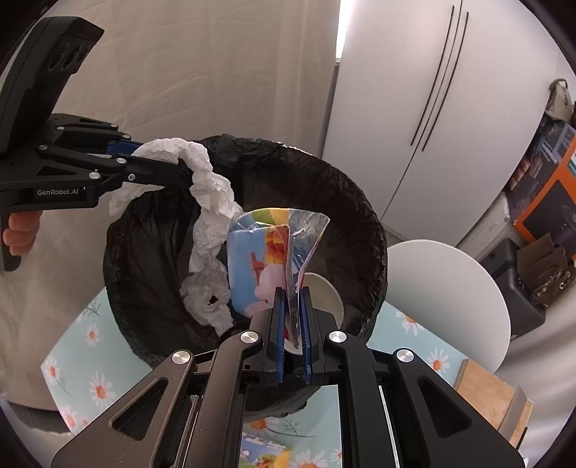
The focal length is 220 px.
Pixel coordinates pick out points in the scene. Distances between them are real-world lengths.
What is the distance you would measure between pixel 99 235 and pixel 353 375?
0.63 m

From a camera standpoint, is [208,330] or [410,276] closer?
[208,330]

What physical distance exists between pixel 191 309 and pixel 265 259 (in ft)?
0.58

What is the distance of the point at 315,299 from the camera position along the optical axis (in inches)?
8.36

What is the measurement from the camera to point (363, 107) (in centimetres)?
93.9

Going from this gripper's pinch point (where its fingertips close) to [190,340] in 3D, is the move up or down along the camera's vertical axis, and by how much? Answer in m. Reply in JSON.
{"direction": "down", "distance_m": 0.085}

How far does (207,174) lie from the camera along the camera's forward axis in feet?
0.48

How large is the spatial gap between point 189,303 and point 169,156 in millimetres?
197

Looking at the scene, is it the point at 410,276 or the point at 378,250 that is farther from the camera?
the point at 410,276

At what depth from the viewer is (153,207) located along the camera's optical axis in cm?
19.9

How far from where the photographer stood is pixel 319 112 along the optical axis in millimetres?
1003

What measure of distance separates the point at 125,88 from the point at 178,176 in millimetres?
404

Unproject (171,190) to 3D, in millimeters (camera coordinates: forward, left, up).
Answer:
(210, 124, 52)

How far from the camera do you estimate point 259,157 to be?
235 mm

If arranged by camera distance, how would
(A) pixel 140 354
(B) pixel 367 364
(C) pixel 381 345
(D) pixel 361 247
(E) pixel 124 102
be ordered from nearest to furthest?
(B) pixel 367 364
(A) pixel 140 354
(D) pixel 361 247
(C) pixel 381 345
(E) pixel 124 102

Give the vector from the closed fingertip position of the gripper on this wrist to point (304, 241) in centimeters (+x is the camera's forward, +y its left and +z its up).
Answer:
(-0.5, -0.9, 3.5)

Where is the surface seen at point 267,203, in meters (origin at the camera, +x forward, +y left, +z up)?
(0.295, 0.026, 0.047)

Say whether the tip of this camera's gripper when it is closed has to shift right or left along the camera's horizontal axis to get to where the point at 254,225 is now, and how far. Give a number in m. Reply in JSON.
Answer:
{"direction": "left", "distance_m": 0.024}

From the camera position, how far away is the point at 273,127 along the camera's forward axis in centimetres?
78.7

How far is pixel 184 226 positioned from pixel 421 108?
1068mm

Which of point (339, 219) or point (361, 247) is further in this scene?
point (339, 219)

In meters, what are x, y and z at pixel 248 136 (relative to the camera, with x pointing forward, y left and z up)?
(0.717, 0.137, 0.363)

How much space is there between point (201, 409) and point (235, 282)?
123 mm

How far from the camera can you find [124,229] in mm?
167

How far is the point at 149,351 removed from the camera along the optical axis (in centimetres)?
11.3

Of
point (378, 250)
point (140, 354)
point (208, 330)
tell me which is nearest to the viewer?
point (140, 354)

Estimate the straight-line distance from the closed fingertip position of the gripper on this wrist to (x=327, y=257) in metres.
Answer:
0.15
